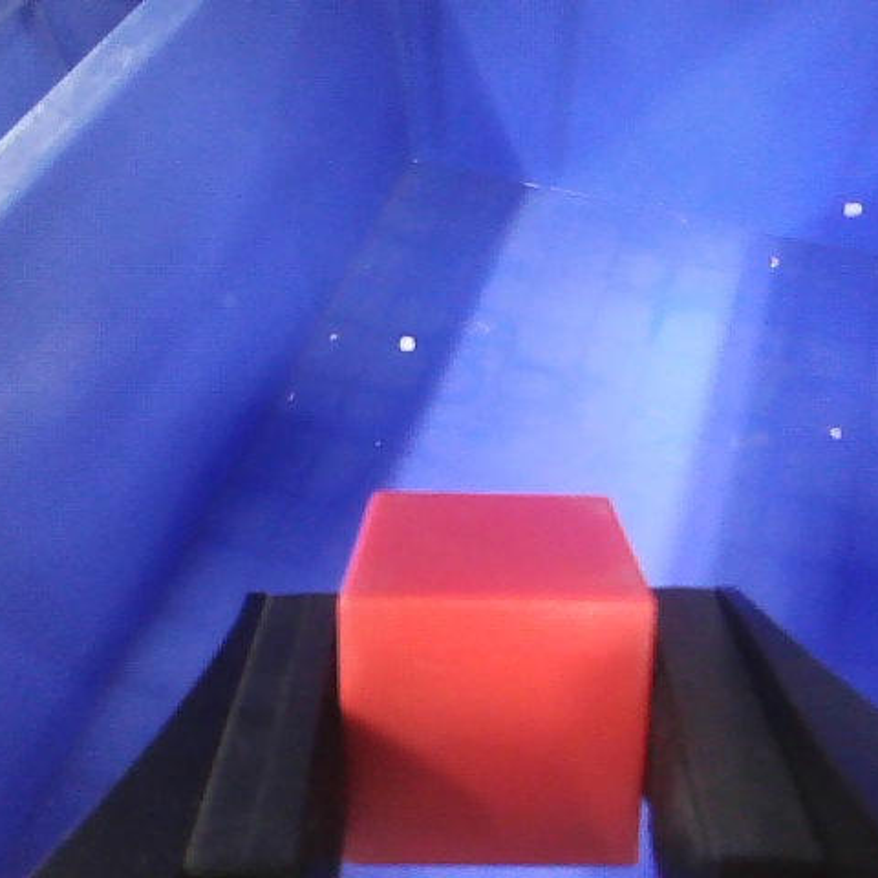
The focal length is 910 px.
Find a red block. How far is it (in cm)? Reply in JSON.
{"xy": [500, 613], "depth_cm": 9.7}
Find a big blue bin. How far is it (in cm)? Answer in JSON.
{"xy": [719, 266], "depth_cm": 45.3}
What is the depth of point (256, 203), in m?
0.353
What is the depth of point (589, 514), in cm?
12.3
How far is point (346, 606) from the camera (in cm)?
9.8
